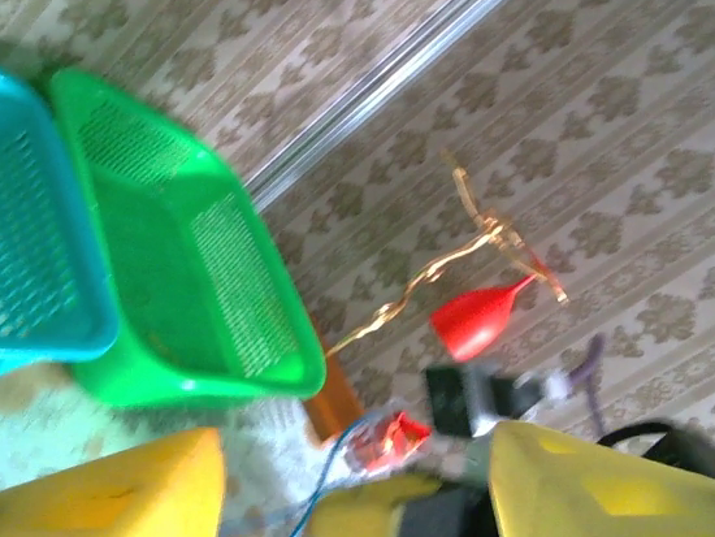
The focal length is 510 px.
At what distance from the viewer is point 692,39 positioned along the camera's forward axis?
685mm

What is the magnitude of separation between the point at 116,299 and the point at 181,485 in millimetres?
298

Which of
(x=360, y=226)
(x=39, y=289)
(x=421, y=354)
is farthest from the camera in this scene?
(x=360, y=226)

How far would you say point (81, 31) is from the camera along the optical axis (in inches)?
19.62

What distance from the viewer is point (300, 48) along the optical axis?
27.37 inches

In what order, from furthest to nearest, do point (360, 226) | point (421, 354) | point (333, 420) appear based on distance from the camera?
point (360, 226)
point (421, 354)
point (333, 420)

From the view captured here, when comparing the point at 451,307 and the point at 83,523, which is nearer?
the point at 83,523

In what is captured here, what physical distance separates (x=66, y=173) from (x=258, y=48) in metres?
0.359

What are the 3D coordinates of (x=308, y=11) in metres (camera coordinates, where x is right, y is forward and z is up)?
(-0.063, 0.644, 0.331)

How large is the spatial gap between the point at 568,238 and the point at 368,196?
0.317 meters

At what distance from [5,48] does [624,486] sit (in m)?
0.597

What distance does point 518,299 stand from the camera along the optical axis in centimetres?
74.4

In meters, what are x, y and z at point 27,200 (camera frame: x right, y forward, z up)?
(-0.245, 0.368, 0.050)

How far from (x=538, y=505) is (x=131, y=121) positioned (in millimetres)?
613

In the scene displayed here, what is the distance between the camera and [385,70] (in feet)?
2.674

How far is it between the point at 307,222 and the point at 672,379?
23.29 inches

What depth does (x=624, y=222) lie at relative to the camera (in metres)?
0.701

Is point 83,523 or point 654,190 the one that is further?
point 654,190

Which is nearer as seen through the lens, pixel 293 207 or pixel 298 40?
pixel 298 40

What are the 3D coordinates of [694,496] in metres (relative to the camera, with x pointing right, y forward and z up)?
(0.043, 0.065, -0.029)

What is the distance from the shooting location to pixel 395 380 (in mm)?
804

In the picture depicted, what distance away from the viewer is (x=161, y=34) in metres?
0.553

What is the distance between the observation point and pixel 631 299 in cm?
69.1
